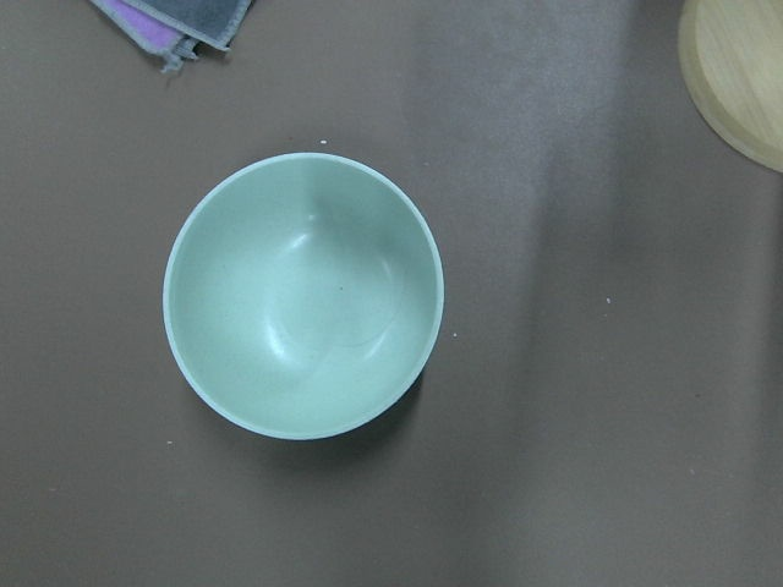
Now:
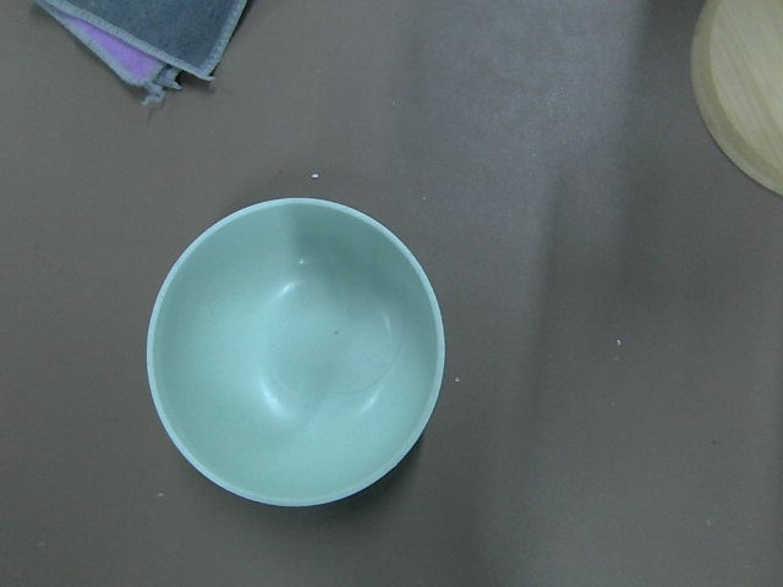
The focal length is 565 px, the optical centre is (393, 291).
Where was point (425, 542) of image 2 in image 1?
[422, 488]
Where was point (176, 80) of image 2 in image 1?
[194, 50]
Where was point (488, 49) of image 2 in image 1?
[489, 26]
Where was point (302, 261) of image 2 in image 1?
[312, 217]
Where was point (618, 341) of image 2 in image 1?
[608, 300]
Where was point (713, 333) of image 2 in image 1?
[697, 292]
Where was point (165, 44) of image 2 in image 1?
[184, 16]
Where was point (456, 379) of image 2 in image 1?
[454, 335]
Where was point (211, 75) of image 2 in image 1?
[227, 46]
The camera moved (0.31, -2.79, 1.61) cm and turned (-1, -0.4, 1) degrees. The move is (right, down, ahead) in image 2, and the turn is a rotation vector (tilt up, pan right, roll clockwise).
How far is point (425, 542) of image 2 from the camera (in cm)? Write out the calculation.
Match in image 1: (422, 488)
Lens distortion: small
With the camera's turn undone = (422, 488) rotated by (1, 0.4, -1) degrees = (429, 477)
Shift in y = 477 - 542 = -65 px
Pixels from centre = 477 - 291 = 186 px
Depth = (focal length * move down - pixels from centre * move ahead) / shift = (565 * (-2.79) - 186 * 1.61) / (-65) = (-1576.35 - 299.46) / (-65) = -1875.81 / (-65) = 28.9 cm
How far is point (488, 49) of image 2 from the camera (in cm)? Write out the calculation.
Match in image 1: (489, 26)
Lens distortion: small
With the camera's turn undone = (489, 26) rotated by (1, 0.4, -1) degrees = (489, 12)
Shift in y = 12 - 49 = -37 px
Pixels from centre = 12 - 291 = -279 px
Depth = (focal length * move down - pixels from centre * move ahead) / shift = (565 * (-2.79) - (-279) * 1.61) / (-37) = (-1576.35 - (-449.19)) / (-37) = -1127.16 / (-37) = 30.5 cm
